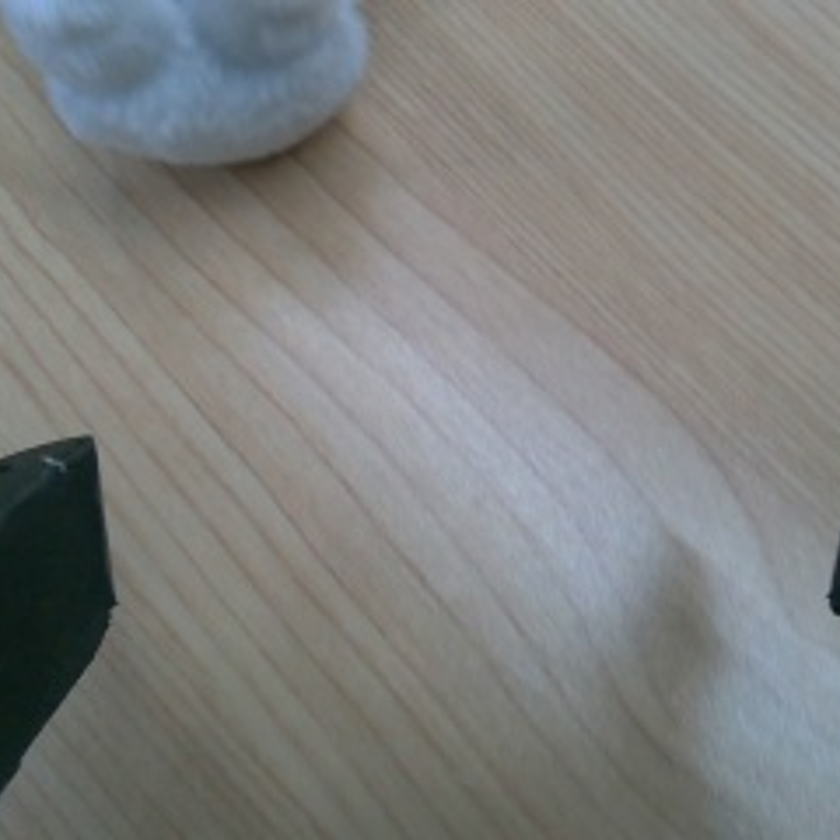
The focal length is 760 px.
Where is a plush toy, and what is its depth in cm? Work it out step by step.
Position in the image: (194, 82)
Edge pixels: (47, 82), (358, 82)
Size in the image = 358 - 47 = 311 px
Physical size ≈ 5.4 cm
Depth = focal length × physical size / size in the image = 760 × 5.4 / 311 = 13.2 cm
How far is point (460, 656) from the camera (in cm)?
11.9
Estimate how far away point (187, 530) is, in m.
0.126
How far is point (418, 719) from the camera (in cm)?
11.6
